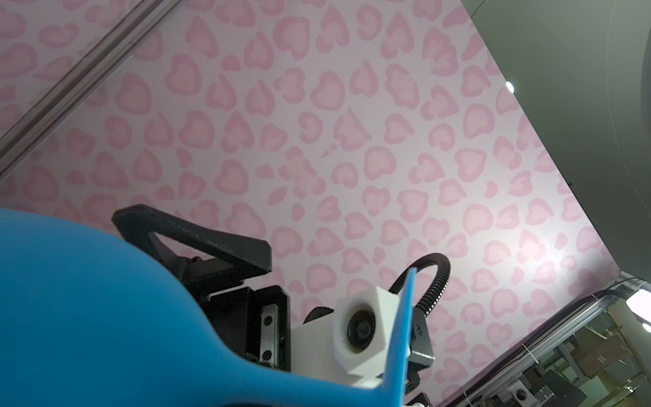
What's the z-distance of the stem seen at (x=303, y=385) from the camera?
95 millimeters, roughly.

How far off is the surface at (x=62, y=13) from whoever took this picture?
It's about 616 millimeters away.

How far back from the lens is the surface at (x=195, y=132)?
That's 759 millimeters.

